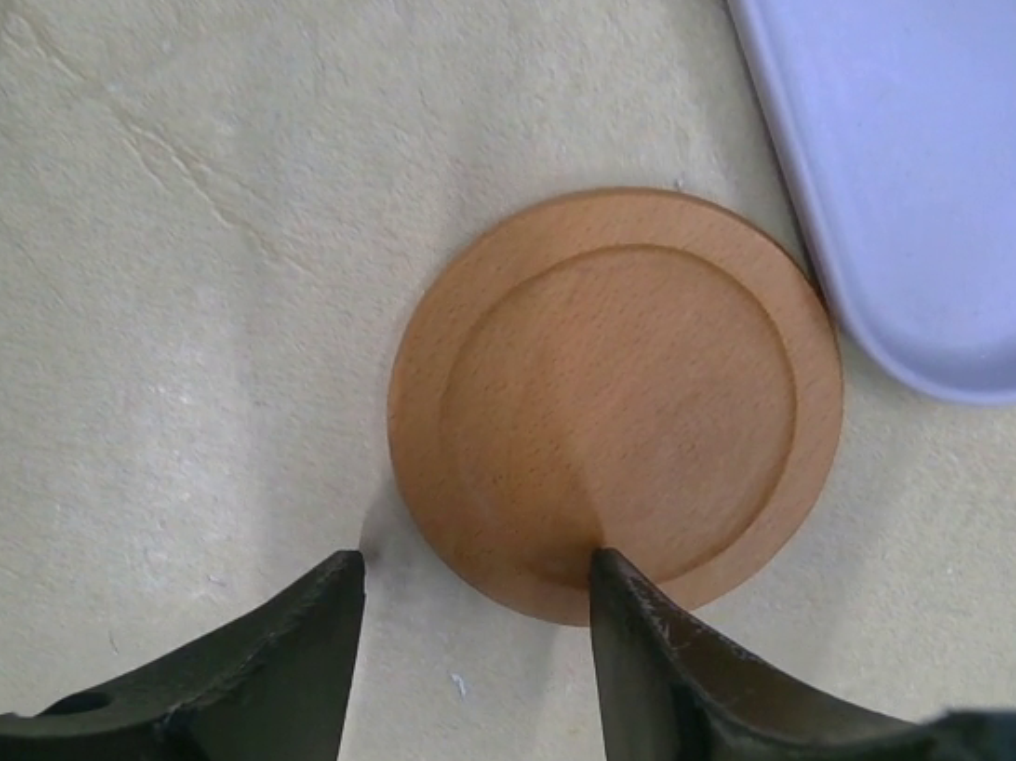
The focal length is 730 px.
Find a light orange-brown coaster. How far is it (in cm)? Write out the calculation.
Location: (614, 378)
Edges: (390, 437), (839, 370)
Size in the image = sqrt((839 - 390)**2 + (437 - 370)**2) = 454 px
Actual size ~ 9.0 cm
Distance = focal length * actual size / size in the image = 730 * 9.0 / 454 = 14.5 cm
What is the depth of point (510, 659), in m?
0.165
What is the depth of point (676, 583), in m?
0.156
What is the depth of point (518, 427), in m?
0.144
